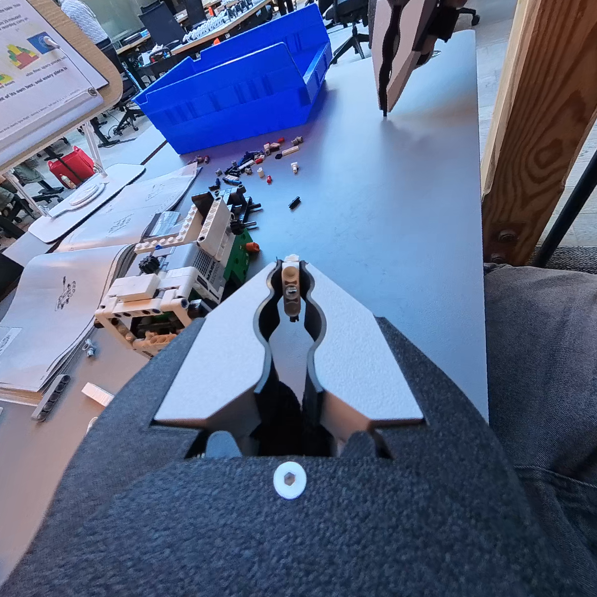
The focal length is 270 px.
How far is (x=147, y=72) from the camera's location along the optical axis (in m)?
2.410

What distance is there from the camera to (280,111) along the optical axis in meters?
0.403

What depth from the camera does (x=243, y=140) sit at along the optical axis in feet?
1.486

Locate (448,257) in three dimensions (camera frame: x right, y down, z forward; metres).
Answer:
(0.110, -0.031, 0.198)

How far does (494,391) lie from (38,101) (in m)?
0.703

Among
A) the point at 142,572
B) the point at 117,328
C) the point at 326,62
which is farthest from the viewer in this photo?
the point at 326,62

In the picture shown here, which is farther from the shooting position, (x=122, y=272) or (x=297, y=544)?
(x=122, y=272)

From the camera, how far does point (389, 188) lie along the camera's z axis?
10.36 inches

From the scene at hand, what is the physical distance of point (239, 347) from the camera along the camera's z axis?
8.4cm

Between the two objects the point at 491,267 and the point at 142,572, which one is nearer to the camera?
the point at 142,572

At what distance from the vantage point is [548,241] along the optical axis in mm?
659

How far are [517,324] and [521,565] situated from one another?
1.084 ft

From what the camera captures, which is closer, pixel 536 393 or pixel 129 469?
pixel 129 469

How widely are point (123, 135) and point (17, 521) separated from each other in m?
5.489

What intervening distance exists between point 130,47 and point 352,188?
5541 mm

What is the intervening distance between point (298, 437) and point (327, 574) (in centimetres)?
12.3

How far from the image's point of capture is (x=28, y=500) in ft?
0.608

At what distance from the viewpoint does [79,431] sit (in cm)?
20.6

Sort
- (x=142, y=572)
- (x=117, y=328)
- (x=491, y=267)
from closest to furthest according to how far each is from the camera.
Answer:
1. (x=142, y=572)
2. (x=117, y=328)
3. (x=491, y=267)

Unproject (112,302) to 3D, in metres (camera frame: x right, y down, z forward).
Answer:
(-0.128, 0.002, 0.181)

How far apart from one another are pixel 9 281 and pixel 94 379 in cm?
32.3

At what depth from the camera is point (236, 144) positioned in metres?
0.452

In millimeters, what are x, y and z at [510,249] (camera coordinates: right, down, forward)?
(708, -169, 906)
